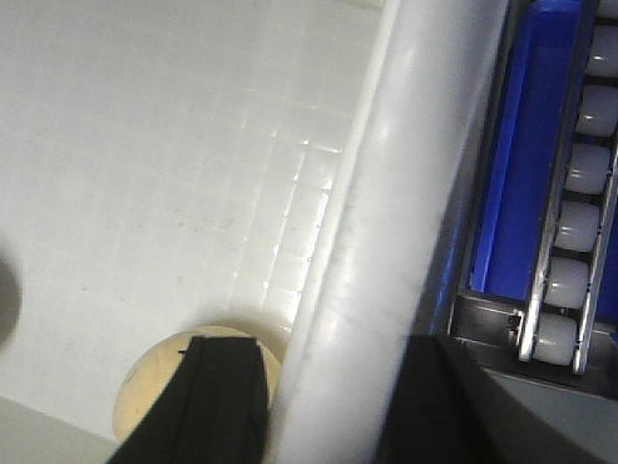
Find the distance between the spot at pixel column 60, row 82 and the camera.
a) 104.9 cm b) 35.3 cm c) 180.8 cm d) 60.8 cm

b

From the camera, how far is the spot at pixel column 119, row 228?
a) 64.8 cm b) 121.1 cm c) 34.7 cm

c

Which sits in front relative to the camera, the spot at pixel column 385, row 82 or the spot at pixel column 4, row 419?
a) the spot at pixel column 385, row 82 b) the spot at pixel column 4, row 419

a

Does the spot at pixel column 431, row 287 appear closer to the camera than the spot at pixel column 62, row 312 in this picture?
a) No b) Yes

b

If I'm looking through this camera, how far away is the spot at pixel column 260, row 418?
a) 17.8 cm b) 9.3 cm c) 4.8 cm d) 2.5 cm

b

